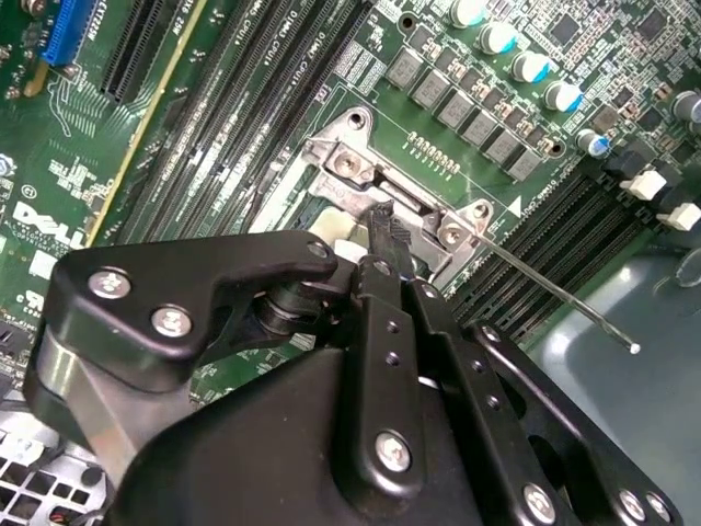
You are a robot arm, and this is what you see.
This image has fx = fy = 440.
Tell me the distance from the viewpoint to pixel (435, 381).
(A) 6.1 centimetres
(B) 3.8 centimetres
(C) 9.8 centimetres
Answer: C
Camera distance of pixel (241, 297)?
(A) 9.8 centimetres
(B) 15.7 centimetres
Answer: A
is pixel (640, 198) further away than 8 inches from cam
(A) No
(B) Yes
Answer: A
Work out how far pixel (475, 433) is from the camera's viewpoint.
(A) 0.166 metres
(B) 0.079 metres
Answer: B
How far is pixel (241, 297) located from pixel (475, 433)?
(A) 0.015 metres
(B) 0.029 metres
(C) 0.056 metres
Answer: C
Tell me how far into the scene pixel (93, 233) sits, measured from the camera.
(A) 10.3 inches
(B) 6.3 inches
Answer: B
